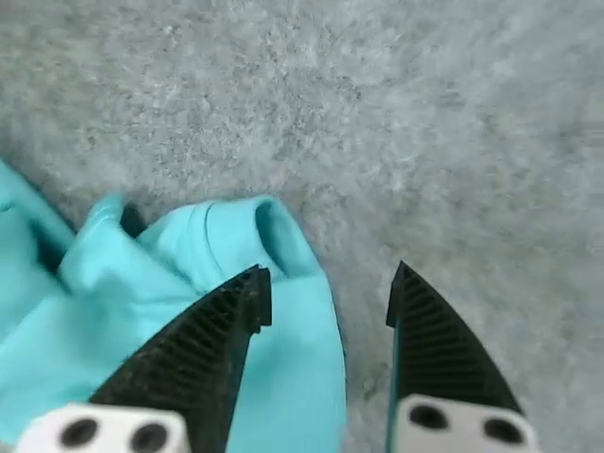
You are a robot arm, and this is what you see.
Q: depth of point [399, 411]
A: 3.0 in
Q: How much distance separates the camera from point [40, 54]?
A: 6.2 in
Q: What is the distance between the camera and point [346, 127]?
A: 6.8 in
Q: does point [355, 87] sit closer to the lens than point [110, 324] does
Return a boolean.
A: False
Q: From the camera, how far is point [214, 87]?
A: 6.5 in
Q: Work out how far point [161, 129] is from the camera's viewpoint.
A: 6.5 in
